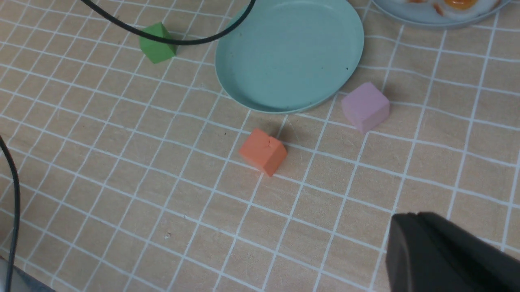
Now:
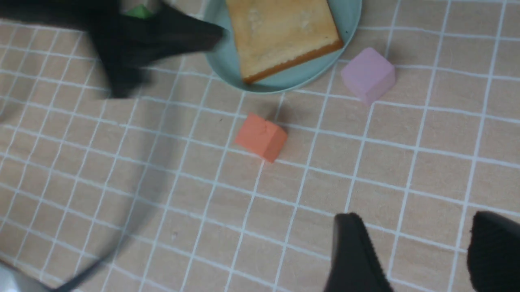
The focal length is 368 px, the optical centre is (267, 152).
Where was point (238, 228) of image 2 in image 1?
[232, 234]
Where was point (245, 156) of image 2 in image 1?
[246, 168]
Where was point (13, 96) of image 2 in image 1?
[22, 93]
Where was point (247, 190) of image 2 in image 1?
[244, 199]
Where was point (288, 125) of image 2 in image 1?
[288, 144]
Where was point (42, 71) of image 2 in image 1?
[54, 72]
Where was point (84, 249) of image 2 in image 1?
[75, 241]
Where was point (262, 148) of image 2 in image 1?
[262, 162]
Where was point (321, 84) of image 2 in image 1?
[321, 111]
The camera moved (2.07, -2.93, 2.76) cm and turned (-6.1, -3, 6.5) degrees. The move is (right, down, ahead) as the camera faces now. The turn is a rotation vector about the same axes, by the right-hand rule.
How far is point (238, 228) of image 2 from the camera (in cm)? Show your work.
Match in image 1: (232, 234)
Lens distortion: small
With the camera's turn undone = (232, 234) rotated by (6.1, 3, -6.5) degrees = (259, 196)
Parallax in y = 196 − 228 = -32 px
Pixels from centre = 196 − 152 = 44 px
Depth = (focal length × move down − pixels from centre × move ahead) ÷ parallax = (368 × (-2.93) − 44 × 2.76) ÷ (-32) = (-1078.24 − 121.44) ÷ (-32) = -1199.68 ÷ (-32) = 37.5 cm
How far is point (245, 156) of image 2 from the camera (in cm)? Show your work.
Match in image 1: (246, 168)
Lens distortion: small
With the camera's turn undone = (246, 168) rotated by (6.1, 3, -6.5) degrees = (265, 130)
Parallax in y = 130 − 156 = -26 px
Pixels from centre = 130 − 152 = -22 px
Depth = (focal length × move down − pixels from centre × move ahead) ÷ parallax = (368 × (-2.93) − (-22) × 2.76) ÷ (-26) = (-1078.24 − (-60.72)) ÷ (-26) = -1017.52 ÷ (-26) = 39.1 cm
